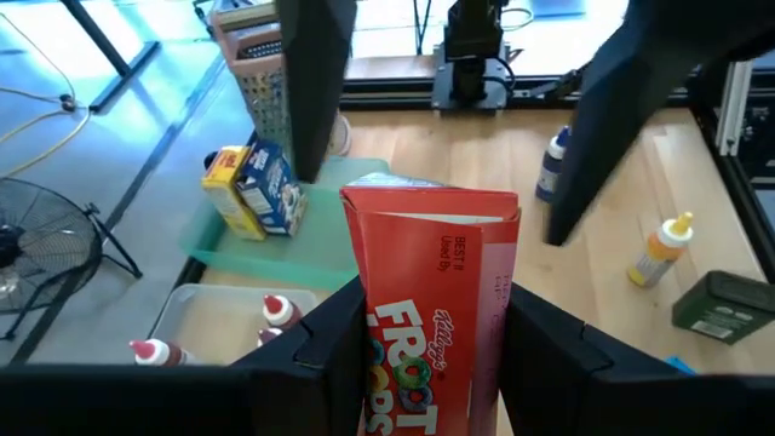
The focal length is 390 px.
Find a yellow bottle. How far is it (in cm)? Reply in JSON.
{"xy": [669, 240], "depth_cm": 39.5}
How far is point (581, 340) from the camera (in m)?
0.067
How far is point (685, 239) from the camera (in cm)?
38.8
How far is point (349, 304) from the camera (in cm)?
8.3
